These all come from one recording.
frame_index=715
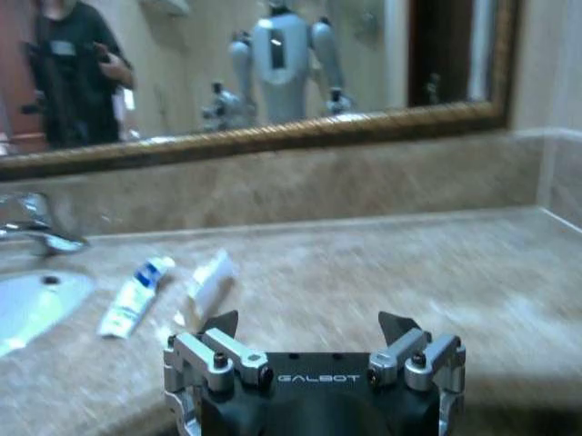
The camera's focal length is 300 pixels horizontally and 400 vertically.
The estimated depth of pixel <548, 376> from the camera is 31 centimetres.
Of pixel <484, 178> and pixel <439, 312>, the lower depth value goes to pixel <439, 312>.
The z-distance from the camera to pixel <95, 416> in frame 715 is 31 centimetres.
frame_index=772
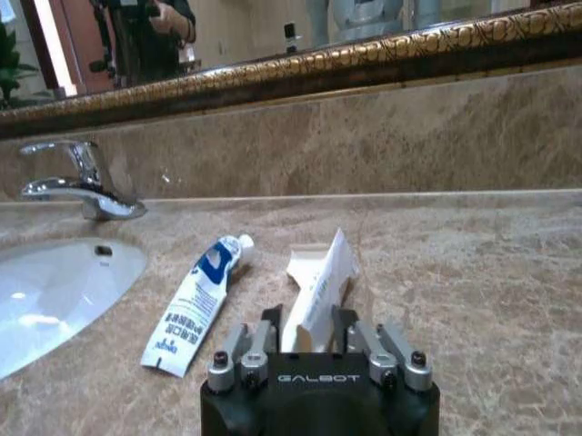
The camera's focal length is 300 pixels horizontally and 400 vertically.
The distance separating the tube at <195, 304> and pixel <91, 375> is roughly 9 centimetres.
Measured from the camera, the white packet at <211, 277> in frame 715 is 45 centimetres away.
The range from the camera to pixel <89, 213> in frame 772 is 58 centimetres.
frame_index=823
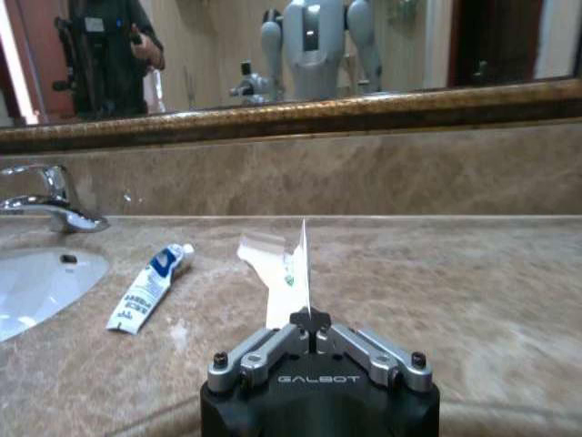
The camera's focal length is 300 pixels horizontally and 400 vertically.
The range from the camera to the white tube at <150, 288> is 41 centimetres.
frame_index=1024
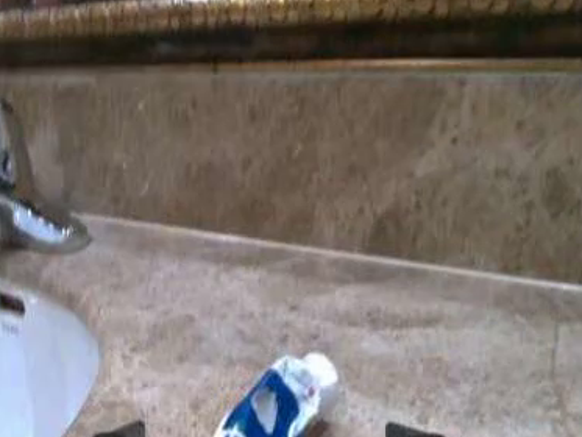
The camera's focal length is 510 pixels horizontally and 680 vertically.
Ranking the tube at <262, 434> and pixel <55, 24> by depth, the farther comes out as pixel <55, 24>.
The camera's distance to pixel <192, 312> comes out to 40 centimetres.
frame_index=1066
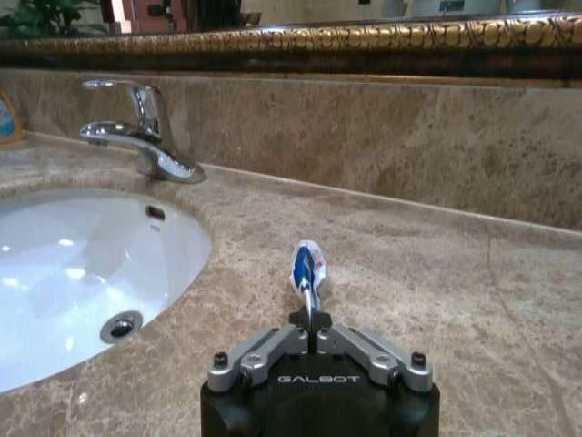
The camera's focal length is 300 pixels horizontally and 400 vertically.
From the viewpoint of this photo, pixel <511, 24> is 32 centimetres away.
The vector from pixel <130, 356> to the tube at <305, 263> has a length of 14 centimetres.
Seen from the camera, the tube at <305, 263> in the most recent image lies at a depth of 24 centimetres.
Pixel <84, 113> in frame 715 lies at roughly 153 centimetres from the camera.
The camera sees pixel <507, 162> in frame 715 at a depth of 61 centimetres.
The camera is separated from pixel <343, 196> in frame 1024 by 46 centimetres.
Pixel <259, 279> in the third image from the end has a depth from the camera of 45 centimetres.
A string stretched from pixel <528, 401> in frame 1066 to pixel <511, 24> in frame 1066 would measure 30 centimetres.
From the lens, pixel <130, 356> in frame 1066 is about 22 centimetres away.
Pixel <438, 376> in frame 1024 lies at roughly 33 centimetres from the camera.
